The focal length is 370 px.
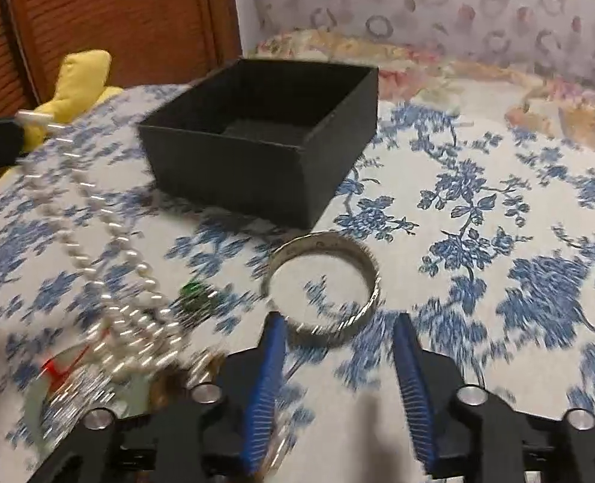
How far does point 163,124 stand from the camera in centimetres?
24.5

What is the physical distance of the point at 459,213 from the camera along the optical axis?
21.0 cm

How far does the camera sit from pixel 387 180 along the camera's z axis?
0.240 metres

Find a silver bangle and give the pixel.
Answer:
(323, 285)

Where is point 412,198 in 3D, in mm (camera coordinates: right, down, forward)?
(72, -27, 225)

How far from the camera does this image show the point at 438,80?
1.004m

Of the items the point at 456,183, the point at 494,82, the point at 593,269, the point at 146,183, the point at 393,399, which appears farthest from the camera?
the point at 494,82

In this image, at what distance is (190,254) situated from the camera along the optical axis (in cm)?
21.4

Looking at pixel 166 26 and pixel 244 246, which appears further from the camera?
pixel 166 26

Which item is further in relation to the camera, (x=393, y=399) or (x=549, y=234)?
(x=549, y=234)

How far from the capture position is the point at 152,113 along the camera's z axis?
0.761ft

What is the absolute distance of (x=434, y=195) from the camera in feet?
0.737

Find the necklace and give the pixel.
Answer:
(142, 269)

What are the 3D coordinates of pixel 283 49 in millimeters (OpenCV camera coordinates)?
(-67, -692, 1214)

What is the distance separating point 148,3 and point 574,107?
1.365m

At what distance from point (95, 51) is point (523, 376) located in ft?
2.582

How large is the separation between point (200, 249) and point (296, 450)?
128 millimetres

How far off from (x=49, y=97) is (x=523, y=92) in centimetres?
135.7

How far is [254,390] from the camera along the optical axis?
0.274ft
